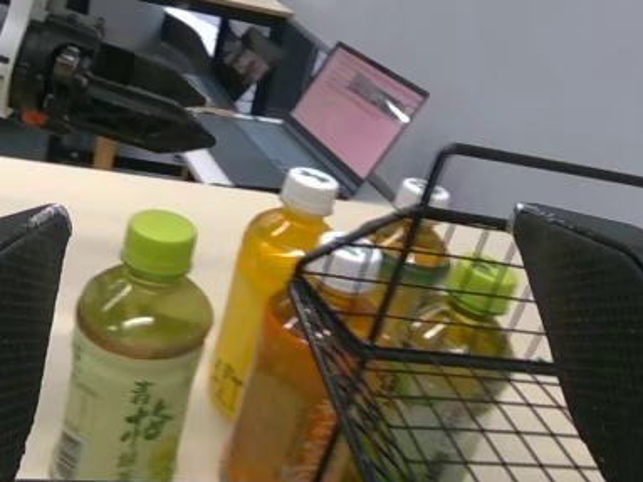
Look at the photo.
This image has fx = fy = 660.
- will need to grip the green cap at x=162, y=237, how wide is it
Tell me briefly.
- Measured across, the green cap at x=162, y=237 comes to 3.1 cm.
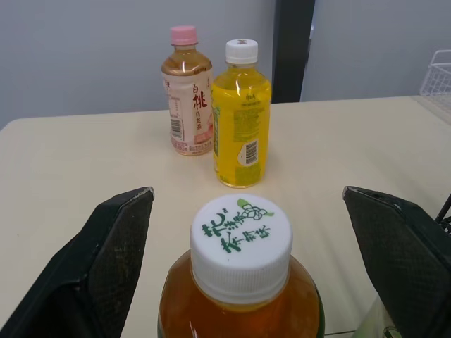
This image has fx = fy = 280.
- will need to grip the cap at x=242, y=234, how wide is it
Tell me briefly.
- Measured across, the cap at x=242, y=234 comes to 2.7 cm.
